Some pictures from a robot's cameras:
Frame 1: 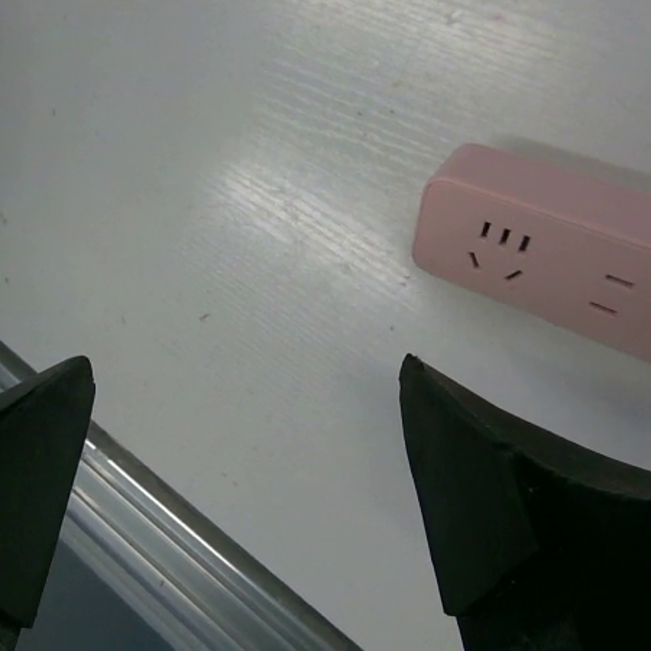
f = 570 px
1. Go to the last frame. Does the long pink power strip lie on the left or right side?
Right.
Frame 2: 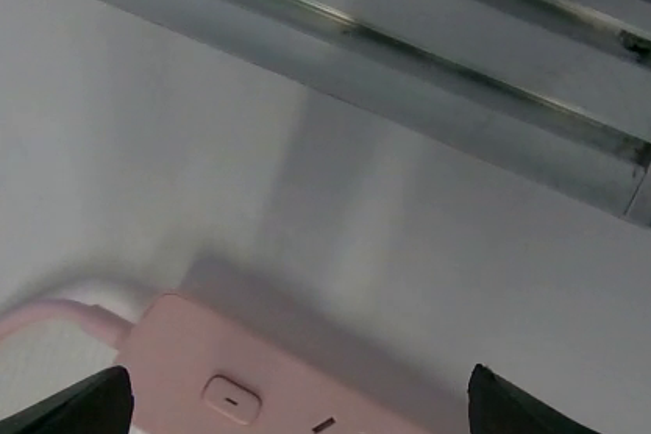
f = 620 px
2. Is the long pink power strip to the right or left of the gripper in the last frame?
Left.
